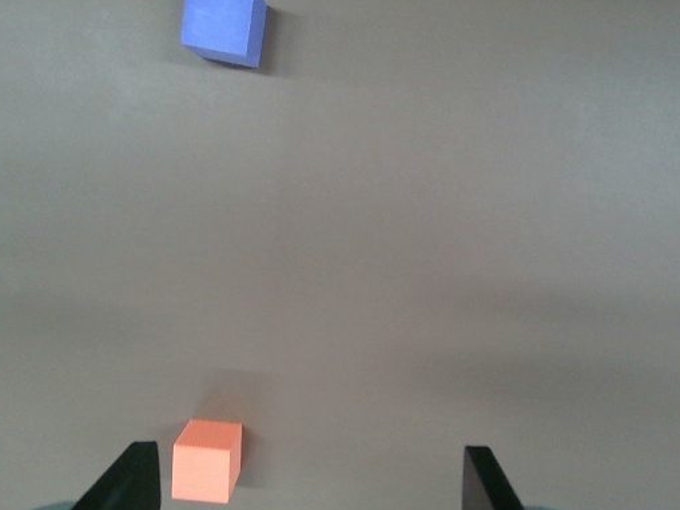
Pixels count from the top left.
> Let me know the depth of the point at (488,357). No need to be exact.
570 millimeters
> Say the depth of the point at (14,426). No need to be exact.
599 millimeters
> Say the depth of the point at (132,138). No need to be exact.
537 millimeters
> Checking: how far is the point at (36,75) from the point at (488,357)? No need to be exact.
558 millimeters
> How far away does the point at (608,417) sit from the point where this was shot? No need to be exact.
579 millimeters
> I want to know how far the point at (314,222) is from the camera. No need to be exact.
549 millimeters
